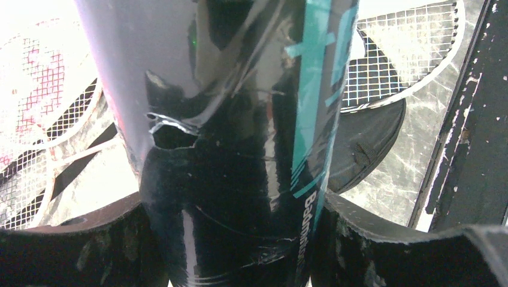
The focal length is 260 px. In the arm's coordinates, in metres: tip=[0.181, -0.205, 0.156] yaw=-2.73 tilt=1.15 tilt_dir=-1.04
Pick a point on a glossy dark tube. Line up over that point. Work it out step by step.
Glossy dark tube: pixel (221, 70)
Spot straight below the gripper: (242, 175)
Gap right in the picture: about 0.025 m (as if seen from straight overhead; perspective puts the point's pixel left of the landing spot)
Gap up in the picture: about 0.008 m
Picture right, in the arm's axes = (cos(yaw), sin(yaw)) = (cos(-2.73), sin(-2.73)) = (-0.916, -0.400)
Picture up, in the arm's axes = (-sin(yaw), cos(yaw)) = (0.400, -0.916)
Move = gap right * picture right + gap up * picture up = 0.025 * (-0.916, -0.400) + 0.008 * (0.400, -0.916) = (-0.020, -0.017) m
Target = tip + move = (0.181, -0.205) + (-0.020, -0.017) = (0.161, -0.222) m
Distance to move = sqrt((-0.020)^2 + (-0.017)^2) = 0.026 m
Lined up already (within 0.02 m)? 0.026 >= 0.02, so no
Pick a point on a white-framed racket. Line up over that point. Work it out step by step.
White-framed racket: pixel (406, 42)
Spot straight below the gripper: (242, 175)
Gap right in the picture: about 0.141 m
Gap up in the picture: about 0.159 m
Picture right, in the arm's axes = (cos(yaw), sin(yaw)) = (cos(-2.73), sin(-2.73)) = (-0.916, -0.400)
Picture up, in the arm's axes = (-sin(yaw), cos(yaw)) = (0.400, -0.916)
Move = gap right * picture right + gap up * picture up = 0.141 * (-0.916, -0.400) + 0.159 * (0.400, -0.916) = (-0.066, -0.202) m
Target = tip + move = (0.181, -0.205) + (-0.066, -0.202) = (0.115, -0.407) m
Distance to move = sqrt((-0.066)^2 + (-0.202)^2) = 0.213 m
Lined up already (within 0.02 m)? 0.213 >= 0.02, so no
